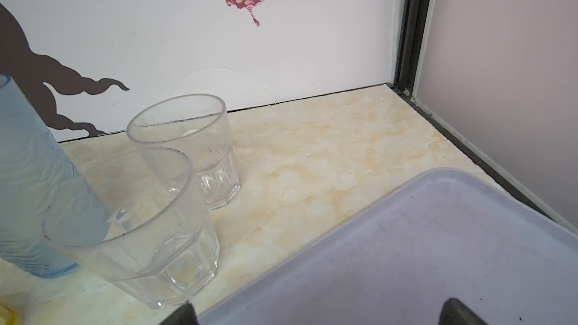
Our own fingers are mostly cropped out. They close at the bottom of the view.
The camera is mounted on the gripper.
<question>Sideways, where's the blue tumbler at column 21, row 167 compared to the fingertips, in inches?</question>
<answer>Left by 7.9 in</answer>
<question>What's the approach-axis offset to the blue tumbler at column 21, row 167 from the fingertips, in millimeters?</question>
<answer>Roughly 93 mm</answer>
